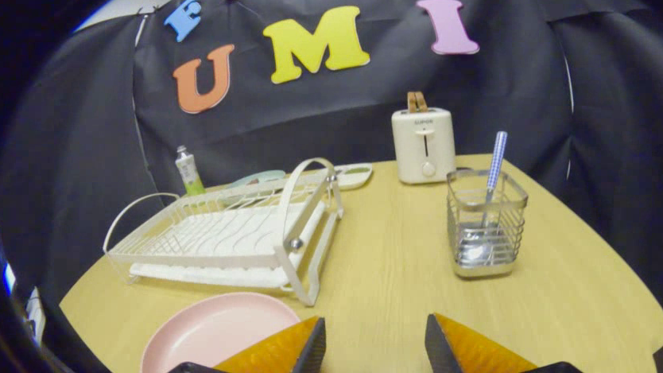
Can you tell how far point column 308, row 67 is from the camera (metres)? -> 0.759 metres.
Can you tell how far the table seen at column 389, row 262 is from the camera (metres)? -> 0.286 metres.
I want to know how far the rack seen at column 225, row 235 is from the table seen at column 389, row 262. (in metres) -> 0.298 metres.
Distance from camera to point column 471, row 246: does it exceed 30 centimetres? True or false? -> False.
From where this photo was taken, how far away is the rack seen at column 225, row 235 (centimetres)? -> 42.7 centimetres.
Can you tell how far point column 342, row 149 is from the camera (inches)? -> 32.4 inches.
